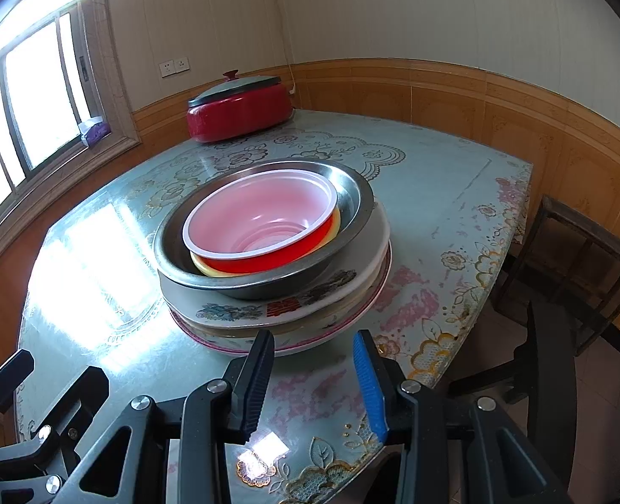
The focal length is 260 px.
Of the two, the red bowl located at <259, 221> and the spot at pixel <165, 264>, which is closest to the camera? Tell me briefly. Looks like the spot at pixel <165, 264>.
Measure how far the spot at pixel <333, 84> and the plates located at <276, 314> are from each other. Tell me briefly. Just about 66.8in.
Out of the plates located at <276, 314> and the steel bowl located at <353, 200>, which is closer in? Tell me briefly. The plates, I think.
